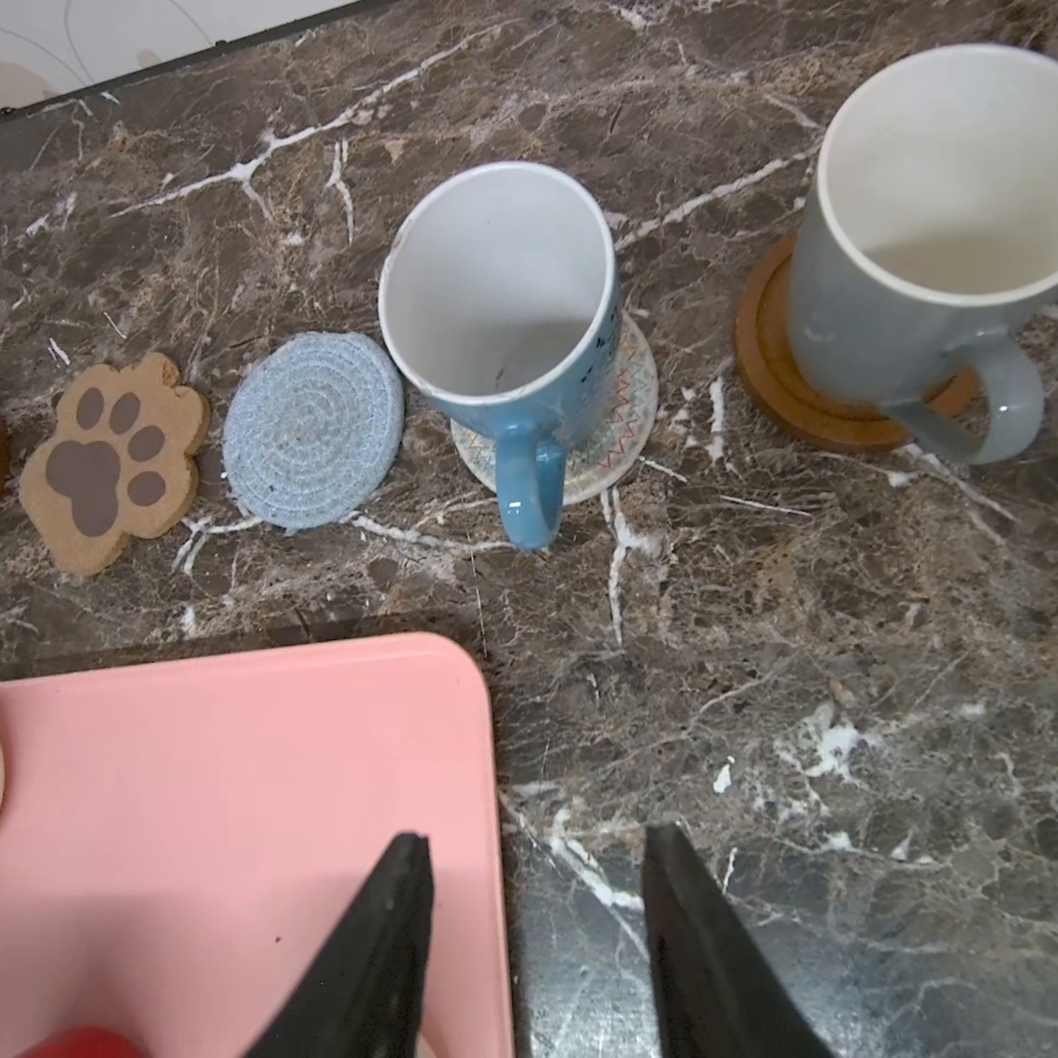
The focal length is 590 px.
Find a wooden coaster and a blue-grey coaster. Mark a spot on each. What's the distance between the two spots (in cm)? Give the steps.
Wooden coaster: pixel (847, 428), depth ≈ 25.9 cm
Blue-grey coaster: pixel (312, 428), depth ≈ 32.0 cm
Offset across the image ≈ 25.8 cm
Depth offset = 32.0 - 25.9 = 6.1 cm
Total distance = √(offset across the image² + depth offset²) = √(25.8² + 6.1²) = 26.5 cm
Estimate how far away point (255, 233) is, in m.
0.36
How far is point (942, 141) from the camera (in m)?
0.18
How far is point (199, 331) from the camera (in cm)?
35.9
